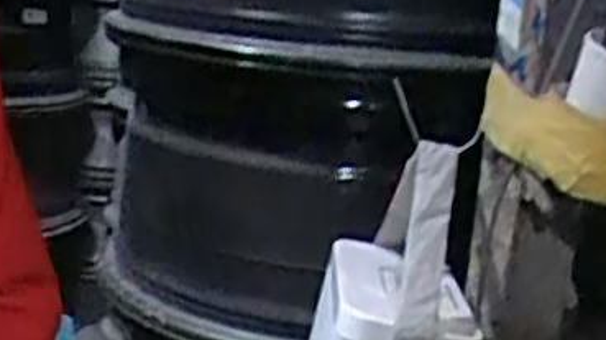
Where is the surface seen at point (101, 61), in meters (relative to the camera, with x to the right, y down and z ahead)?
(-0.319, -0.171, 1.510)

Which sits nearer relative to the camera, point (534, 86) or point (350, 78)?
point (534, 86)

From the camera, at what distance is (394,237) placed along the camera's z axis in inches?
30.80

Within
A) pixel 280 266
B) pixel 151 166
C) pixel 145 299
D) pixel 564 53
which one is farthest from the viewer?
pixel 151 166

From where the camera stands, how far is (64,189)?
5.030 ft

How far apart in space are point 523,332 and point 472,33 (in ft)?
0.964

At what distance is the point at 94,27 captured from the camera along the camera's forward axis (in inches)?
61.09

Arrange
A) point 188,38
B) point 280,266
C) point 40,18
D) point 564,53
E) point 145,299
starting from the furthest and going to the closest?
point 40,18
point 145,299
point 280,266
point 188,38
point 564,53

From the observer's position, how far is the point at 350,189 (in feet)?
3.139

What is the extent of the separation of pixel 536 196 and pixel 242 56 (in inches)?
10.69

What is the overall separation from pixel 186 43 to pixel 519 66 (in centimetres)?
26.9

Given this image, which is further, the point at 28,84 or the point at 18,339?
the point at 28,84

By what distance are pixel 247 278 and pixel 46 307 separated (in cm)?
18.6

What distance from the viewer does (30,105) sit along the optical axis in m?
1.357

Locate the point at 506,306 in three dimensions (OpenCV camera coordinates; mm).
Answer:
(144, 97, 694)

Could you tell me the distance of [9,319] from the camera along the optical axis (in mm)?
803

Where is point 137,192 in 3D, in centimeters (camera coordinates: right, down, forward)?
(-21.8, 3.0, 125.8)

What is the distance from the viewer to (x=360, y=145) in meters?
0.935

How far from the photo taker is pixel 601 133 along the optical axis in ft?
1.991

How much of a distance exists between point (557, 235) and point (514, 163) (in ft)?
0.197

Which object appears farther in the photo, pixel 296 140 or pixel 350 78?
pixel 296 140

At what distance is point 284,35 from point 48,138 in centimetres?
75.3

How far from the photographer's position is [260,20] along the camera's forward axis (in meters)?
0.770
